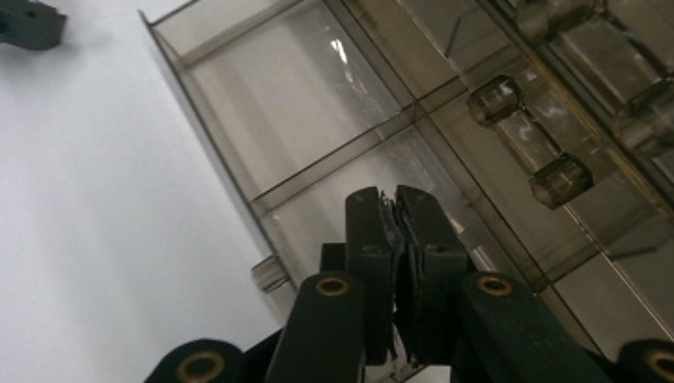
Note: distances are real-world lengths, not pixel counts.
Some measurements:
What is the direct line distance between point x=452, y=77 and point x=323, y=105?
5.3 cm
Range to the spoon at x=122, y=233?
I don't see a spoon.
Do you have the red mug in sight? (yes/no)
no
